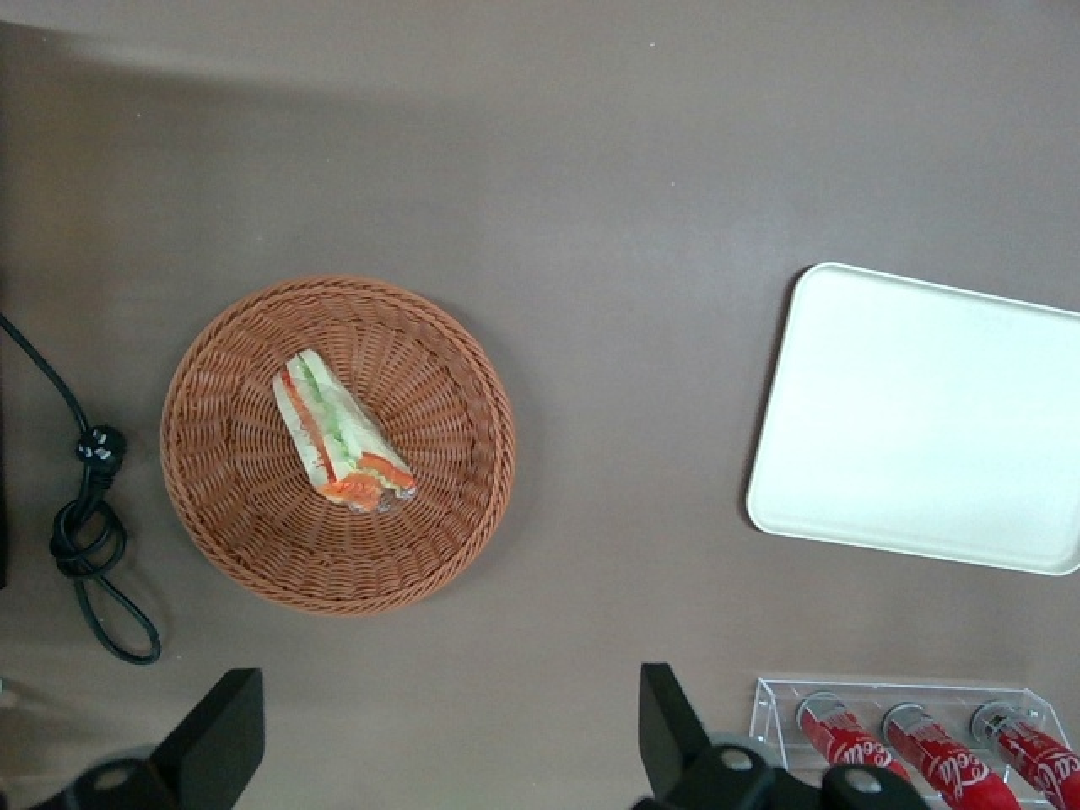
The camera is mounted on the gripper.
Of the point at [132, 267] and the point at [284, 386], the point at [132, 267] is lower.
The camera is 0.607m above the tabletop.
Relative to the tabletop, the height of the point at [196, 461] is 0.042m.
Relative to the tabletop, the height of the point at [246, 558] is 0.048m.
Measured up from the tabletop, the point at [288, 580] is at 0.045m.
